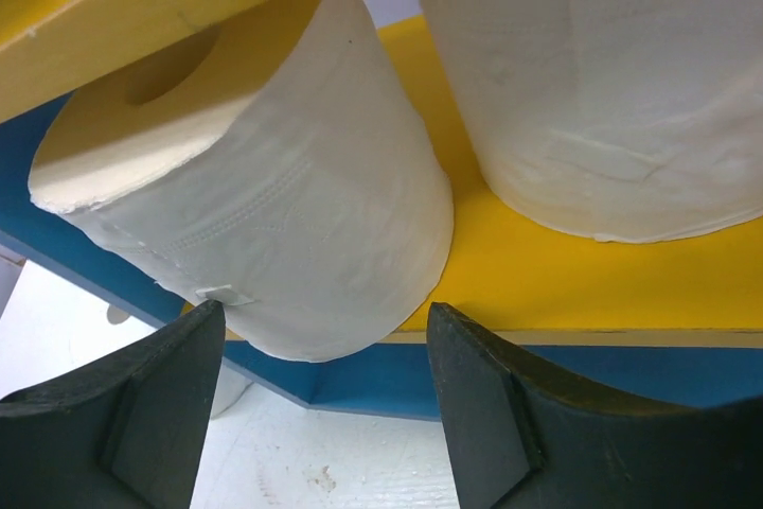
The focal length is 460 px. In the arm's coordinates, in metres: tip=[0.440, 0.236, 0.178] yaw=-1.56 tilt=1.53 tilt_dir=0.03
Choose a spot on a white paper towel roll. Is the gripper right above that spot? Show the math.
White paper towel roll: pixel (254, 179)
Going straight down, the gripper lands at: (325, 310)
Gap right in the image ≈ 0.013 m, after correcting for the viewing angle (in raw pixels, the point is left of the landing spot)
Gap up in the image ≈ 0.001 m
Image right, in the arm's axes = (cos(yaw), sin(yaw)) = (cos(-1.56), sin(-1.56)) = (0.011, -1.000)
Image up, in the arm's axes = (-sin(yaw), cos(yaw)) = (1.000, 0.011)
Move = gap right × image right + gap up × image up = 0.013 × (0.011, -1.000) + 0.001 × (1.000, 0.011) = (0.001, -0.013) m
Goal = tip + move = (0.440, 0.236) + (0.001, -0.013) = (0.441, 0.223) m
Length of the move = √(0.001² + (-0.013)²) = 0.013 m
Lined up (within 0.02 m)? 0.013 < 0.02, so yes
